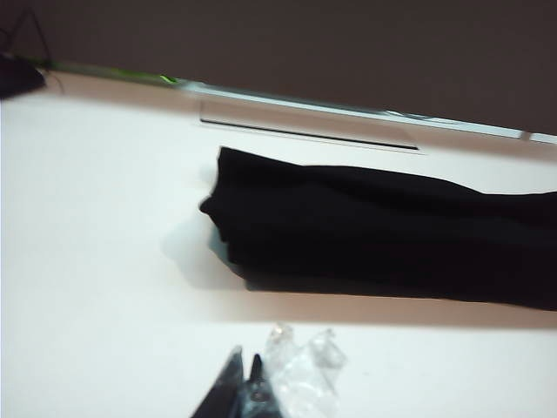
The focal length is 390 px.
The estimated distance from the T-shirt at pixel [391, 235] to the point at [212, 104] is 42.4 centimeters.
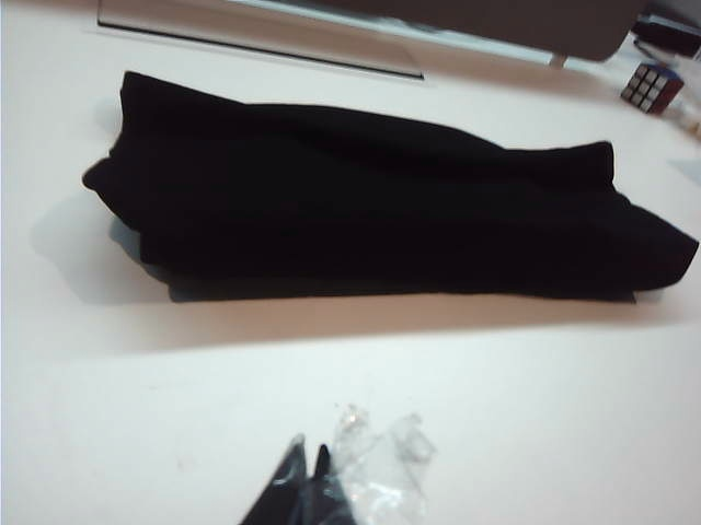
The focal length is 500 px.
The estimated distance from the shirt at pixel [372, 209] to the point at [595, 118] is 52.0 centimeters.
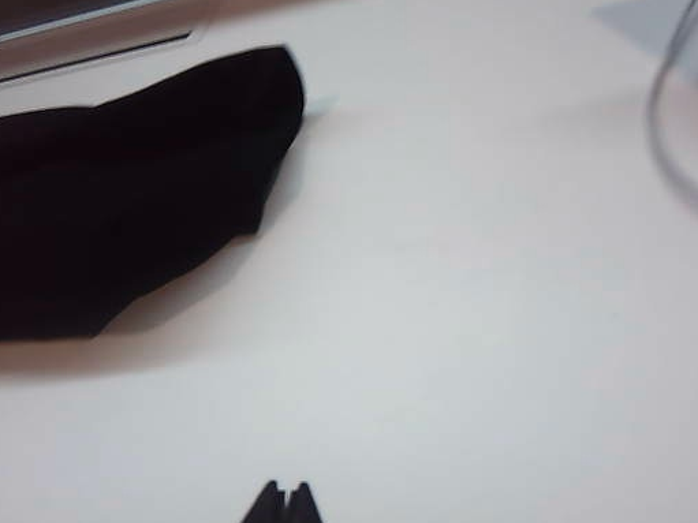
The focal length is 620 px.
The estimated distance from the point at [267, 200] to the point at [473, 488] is 20.6 centimeters.
